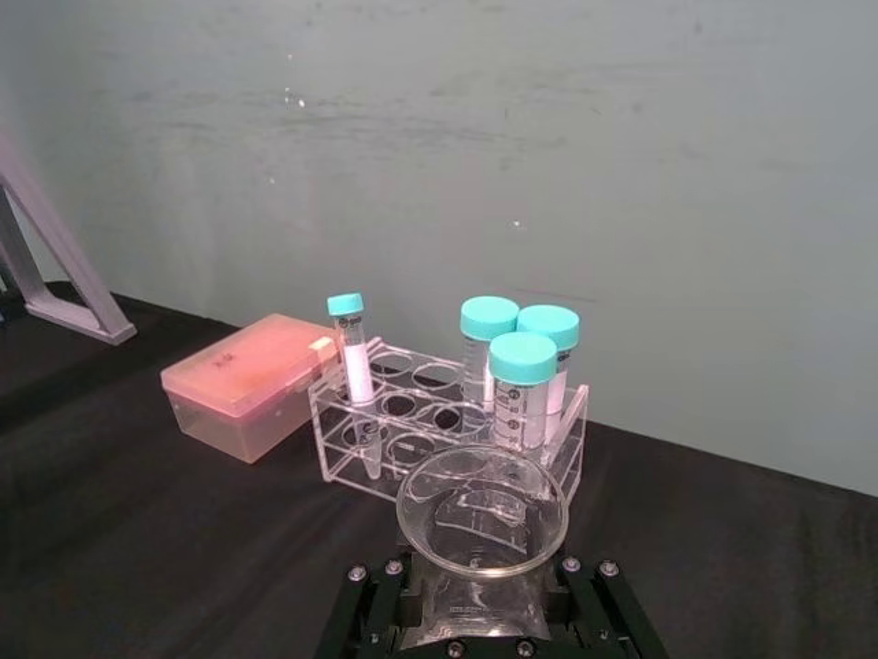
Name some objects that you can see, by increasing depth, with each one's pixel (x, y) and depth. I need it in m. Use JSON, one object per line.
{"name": "centrifuge tube", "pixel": [523, 365], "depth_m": 0.260}
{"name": "centrifuge tube", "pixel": [560, 324], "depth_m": 0.290}
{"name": "centrifuge tube", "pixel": [482, 319], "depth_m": 0.302}
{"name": "centrifuge tube", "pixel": [346, 310], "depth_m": 0.327}
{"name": "pink plastic box", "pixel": [242, 394], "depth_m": 0.366}
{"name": "white metal frame", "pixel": [102, 319], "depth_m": 0.537}

